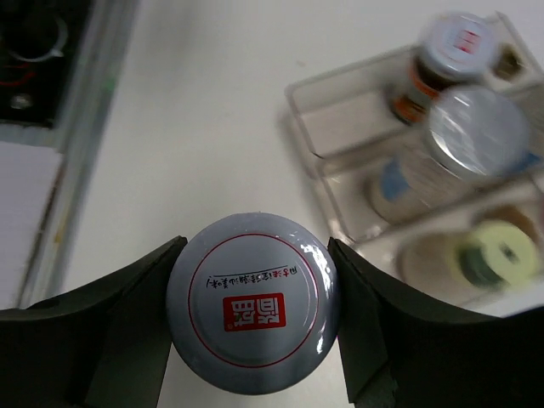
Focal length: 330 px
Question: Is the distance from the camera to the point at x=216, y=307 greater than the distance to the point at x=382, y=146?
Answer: no

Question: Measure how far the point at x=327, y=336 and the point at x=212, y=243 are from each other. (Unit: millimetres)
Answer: 50 millimetres

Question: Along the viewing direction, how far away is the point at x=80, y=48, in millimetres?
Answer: 396 millimetres

